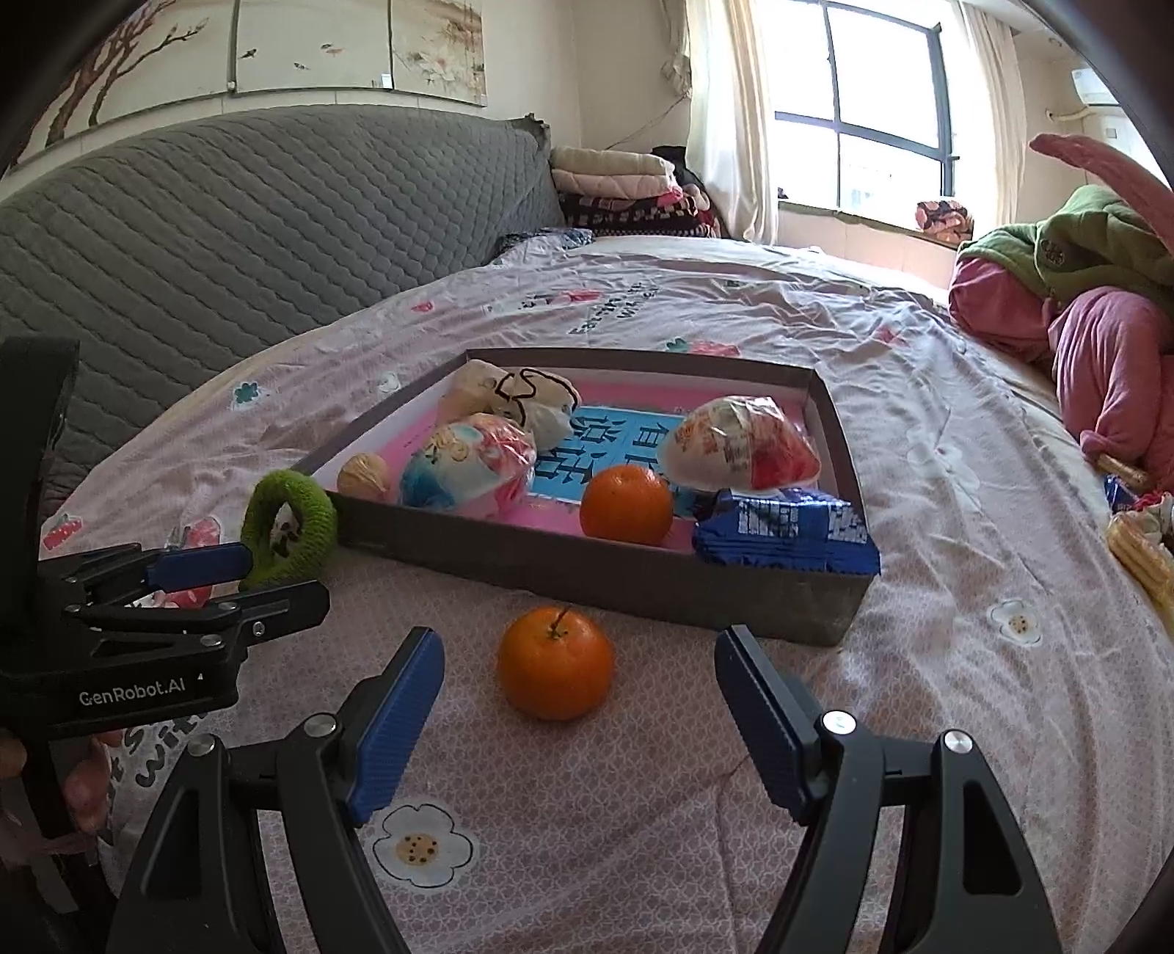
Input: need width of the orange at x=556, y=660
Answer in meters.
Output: roughly 0.037 meters
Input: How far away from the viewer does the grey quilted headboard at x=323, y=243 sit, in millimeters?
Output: roughly 698 millimeters
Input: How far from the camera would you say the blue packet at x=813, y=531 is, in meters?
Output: roughly 0.138 meters
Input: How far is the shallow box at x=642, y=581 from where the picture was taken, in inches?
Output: roughly 6.4 inches
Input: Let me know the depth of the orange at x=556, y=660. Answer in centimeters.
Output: roughly 13.2 centimeters
